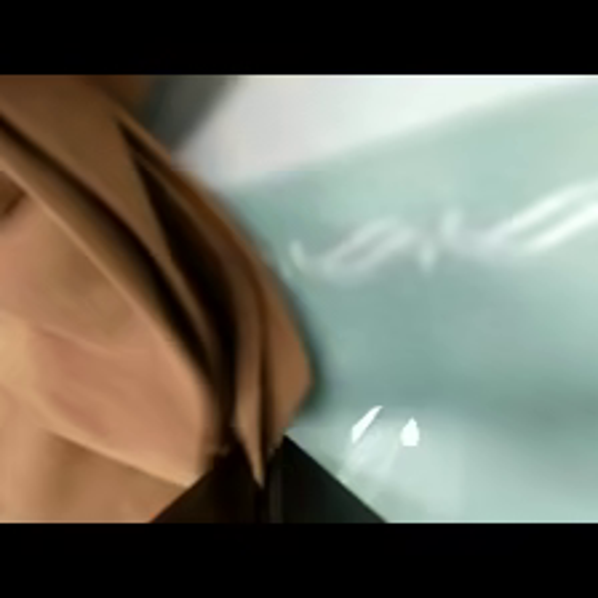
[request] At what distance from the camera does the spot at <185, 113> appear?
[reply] About 16.0 cm.
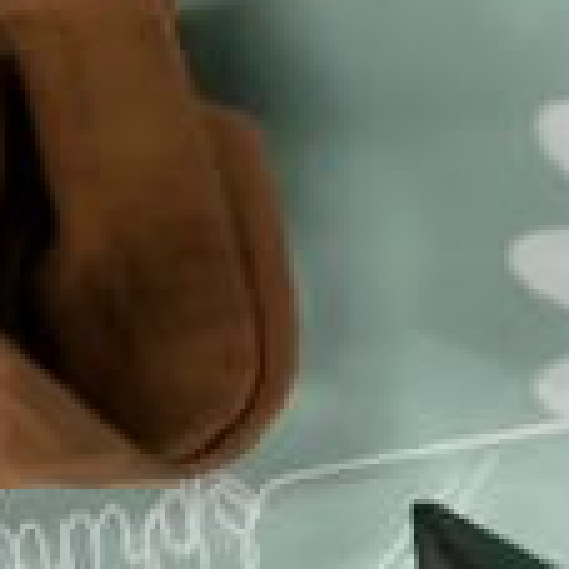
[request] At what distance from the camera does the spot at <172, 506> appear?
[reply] About 24.7 cm.
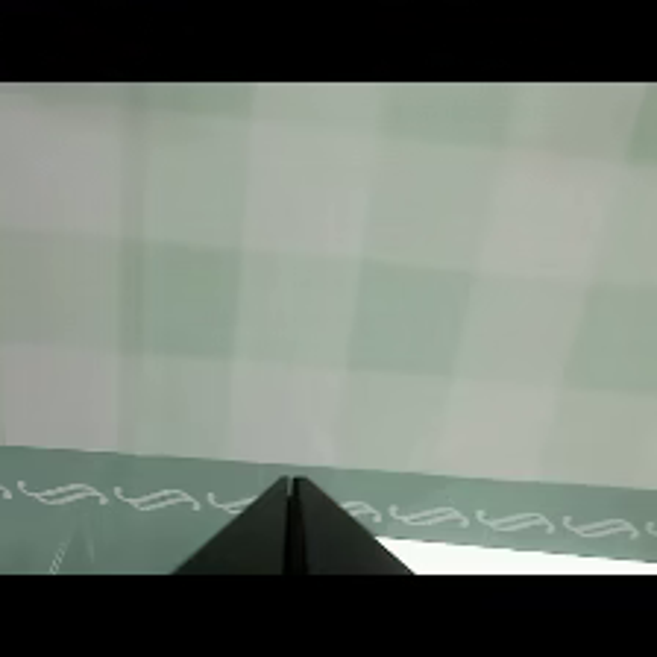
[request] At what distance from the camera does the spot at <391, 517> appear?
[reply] About 28.4 cm.
